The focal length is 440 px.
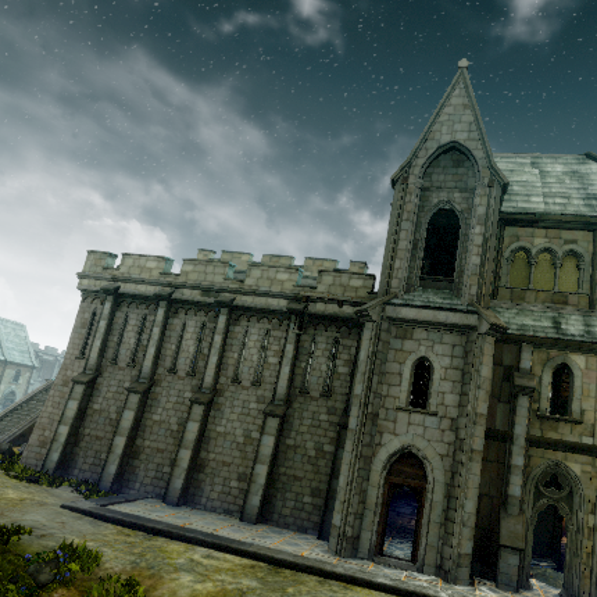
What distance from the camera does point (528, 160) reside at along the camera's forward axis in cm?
2269

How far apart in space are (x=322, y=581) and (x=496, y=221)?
13.5 metres

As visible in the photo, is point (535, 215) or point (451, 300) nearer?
point (451, 300)

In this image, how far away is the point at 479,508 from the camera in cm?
1399

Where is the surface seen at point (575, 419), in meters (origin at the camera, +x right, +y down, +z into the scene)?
(9.43, 4.13, 13.78)

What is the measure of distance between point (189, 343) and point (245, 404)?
13.5 feet

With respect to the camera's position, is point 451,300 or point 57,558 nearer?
point 57,558

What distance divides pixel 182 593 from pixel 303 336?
35.9 feet

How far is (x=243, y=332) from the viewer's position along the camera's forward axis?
20.5m

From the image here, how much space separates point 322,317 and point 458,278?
605 cm

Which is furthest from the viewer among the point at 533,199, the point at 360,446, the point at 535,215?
the point at 533,199

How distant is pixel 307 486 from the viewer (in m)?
17.1

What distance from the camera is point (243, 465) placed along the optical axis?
18252mm

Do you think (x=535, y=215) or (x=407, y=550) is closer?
(x=407, y=550)

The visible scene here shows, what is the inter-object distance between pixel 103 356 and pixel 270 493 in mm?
10716

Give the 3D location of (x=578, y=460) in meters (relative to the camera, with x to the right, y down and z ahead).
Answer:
(9.41, 5.44, 13.48)

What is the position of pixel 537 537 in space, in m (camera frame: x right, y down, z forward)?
(9.89, 9.91, 16.46)

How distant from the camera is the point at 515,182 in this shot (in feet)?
67.7

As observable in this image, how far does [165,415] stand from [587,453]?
17.0 m

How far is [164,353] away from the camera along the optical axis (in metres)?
21.4

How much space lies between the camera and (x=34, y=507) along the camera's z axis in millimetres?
14906

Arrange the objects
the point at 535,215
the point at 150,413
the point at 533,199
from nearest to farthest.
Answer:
the point at 535,215 < the point at 533,199 < the point at 150,413

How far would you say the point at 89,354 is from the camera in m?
22.4
